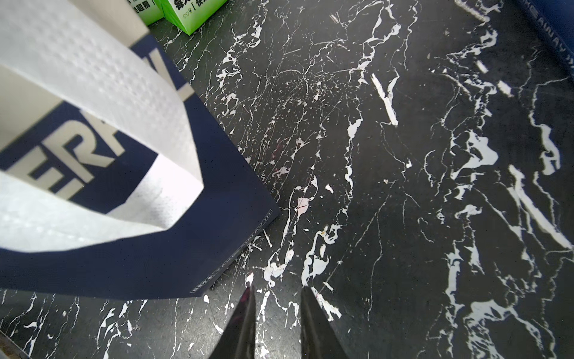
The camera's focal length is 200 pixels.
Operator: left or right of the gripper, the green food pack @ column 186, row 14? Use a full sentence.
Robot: To line up with the green food pack @ column 186, row 14, the gripper must shift left.
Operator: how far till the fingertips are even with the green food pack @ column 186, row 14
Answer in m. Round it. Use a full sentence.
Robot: The gripper's remaining advance to be level with the green food pack @ column 186, row 14 is 0.38 metres.
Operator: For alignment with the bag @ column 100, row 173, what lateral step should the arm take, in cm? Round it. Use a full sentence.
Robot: For the fingers to line up with the bag @ column 100, row 173, the hand should shift 6 centimetres to the left.
